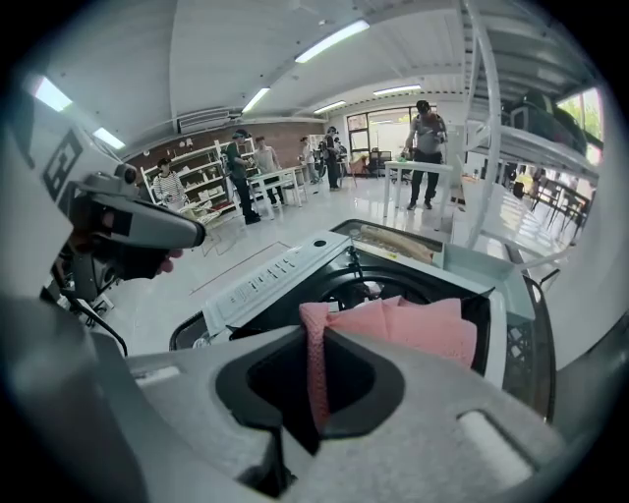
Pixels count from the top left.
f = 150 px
[request] Which is nearer to us in this shot, the surface at (285,190) or the surface at (347,291)?
1: the surface at (285,190) 2: the surface at (347,291)
[reply] 2
[request] How far away does the surface at (346,263) sit from the point where this was shot?
1: 8.2 inches 2: 50.8 inches 3: 27.6 inches 4: 15.1 inches
[reply] 1
[request] How far would I have to move to get from the surface at (269,300) to the surface at (347,291) in a straight line?
1: 1.0 inches 2: 1.5 inches 3: 2.4 inches 4: 3.7 inches
[reply] 4
[request] Let me check the distance from the surface at (346,263) to the surface at (332,354).
1: 10.4 inches 2: 5.4 inches
[reply] 2
[request] the depth at the surface at (269,300)?
1: 6.7 inches 2: 14.3 inches 3: 65.3 inches 4: 30.6 inches
[reply] 1
[request] What is the Euclidean distance between the surface at (257,351) and the surface at (307,360)?
1: 1.0 inches 2: 3.6 inches 3: 0.5 inches 4: 1.9 inches
[reply] 4
[request] Depth reading at the surface at (307,360)?
1: 11.8 inches 2: 5.4 inches 3: 3.7 inches 4: 8.0 inches
[reply] 3
